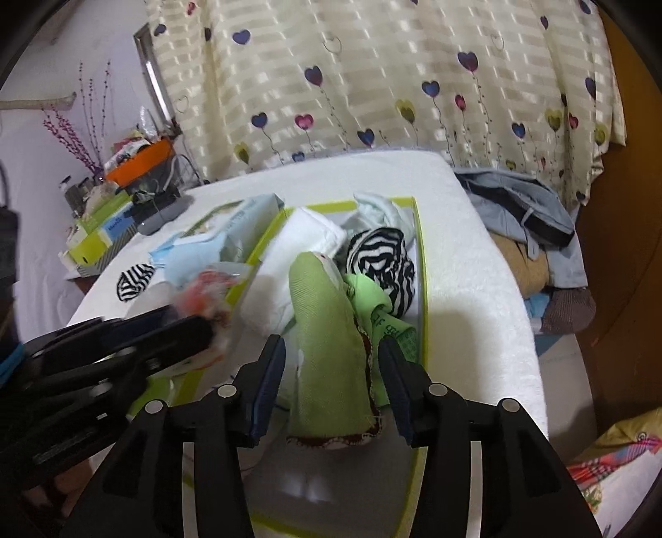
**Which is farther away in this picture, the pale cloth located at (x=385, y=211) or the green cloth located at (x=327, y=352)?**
the pale cloth

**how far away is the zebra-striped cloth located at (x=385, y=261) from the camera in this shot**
17.4 cm

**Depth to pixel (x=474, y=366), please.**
14.1 cm

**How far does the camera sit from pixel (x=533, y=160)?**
50.9 cm

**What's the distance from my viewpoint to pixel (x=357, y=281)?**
15.9 cm

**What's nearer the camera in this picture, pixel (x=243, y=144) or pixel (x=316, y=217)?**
pixel (x=316, y=217)

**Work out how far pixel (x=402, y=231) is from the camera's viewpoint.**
20.1 cm

